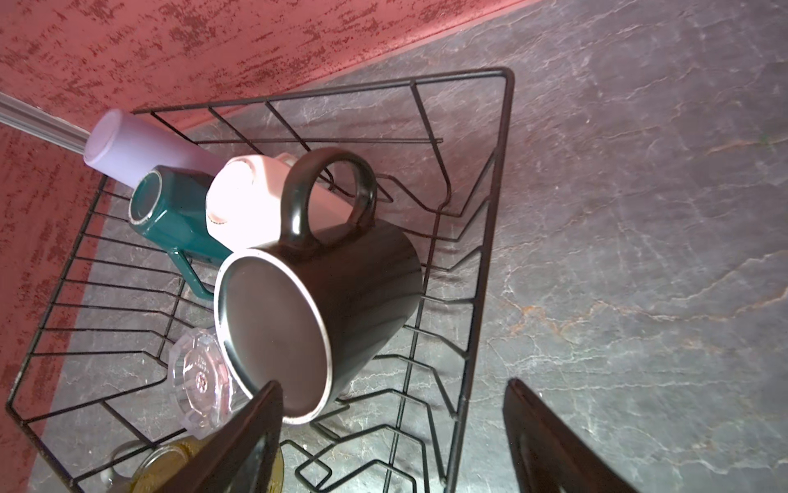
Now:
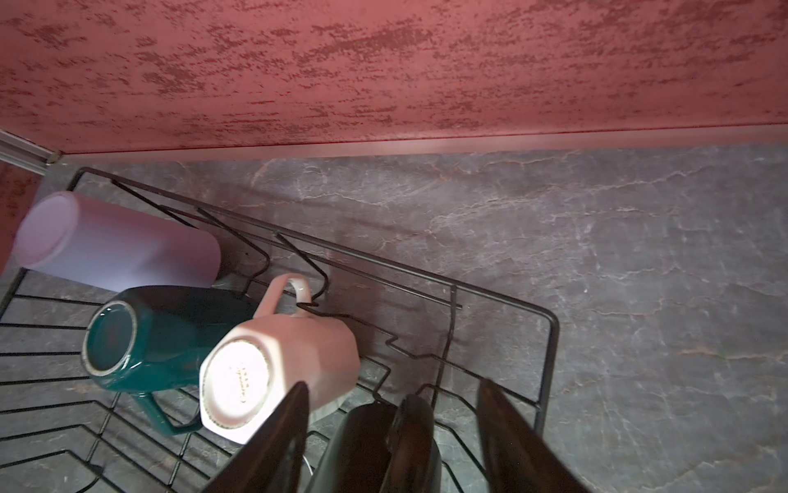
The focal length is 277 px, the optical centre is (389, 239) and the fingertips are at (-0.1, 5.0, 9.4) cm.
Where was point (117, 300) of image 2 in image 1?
[149, 171]
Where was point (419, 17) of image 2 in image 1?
out of view
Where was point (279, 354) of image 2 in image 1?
[261, 163]
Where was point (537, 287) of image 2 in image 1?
[534, 132]
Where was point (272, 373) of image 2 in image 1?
[255, 175]
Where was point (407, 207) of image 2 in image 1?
[400, 99]
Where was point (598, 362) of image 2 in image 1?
[608, 186]
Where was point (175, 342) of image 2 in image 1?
[193, 200]
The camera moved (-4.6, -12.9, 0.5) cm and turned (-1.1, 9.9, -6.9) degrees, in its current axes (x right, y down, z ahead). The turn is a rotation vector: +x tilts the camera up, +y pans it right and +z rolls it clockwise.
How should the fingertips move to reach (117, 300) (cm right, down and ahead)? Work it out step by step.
Same point in image 1: (149, 171)
Lens distortion: small
Corrected for the turn = (149, 171) rotated by (1.1, -9.9, 6.9) degrees = (61, 114)
Shift in y = 114 - 300 = -186 px
Pixels from centre = 114 - 239 = -125 px
Depth = (focal length × move down - pixels from centre × move ahead) / shift = (277 × (-12.9) - (-125) × 0.5) / (-186) = (-3573.3 - (-62.5)) / (-186) = -3510.8 / (-186) = 18.9 cm
Right of the camera ≈ -18.6 cm
Down from the camera ≈ 3.9 cm
Offset = (right, down, depth) - fingertips = (-18.6, 3.9, 18.9) - (-0.1, 5.0, 9.4) = (-18.5, -1.1, 9.5) cm
Between the fingers? no
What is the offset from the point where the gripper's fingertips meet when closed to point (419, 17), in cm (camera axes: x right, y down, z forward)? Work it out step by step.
Same point in image 1: out of view, so can't triangulate
Estimated depth ≈ 21.2 cm
Right of the camera ≈ 2.3 cm
Down from the camera ≈ -16.0 cm
Offset = (right, down, depth) - fingertips = (2.3, -16.0, 21.2) - (-0.1, 5.0, 9.4) = (2.4, -21.0, 11.8) cm
Between the fingers? no
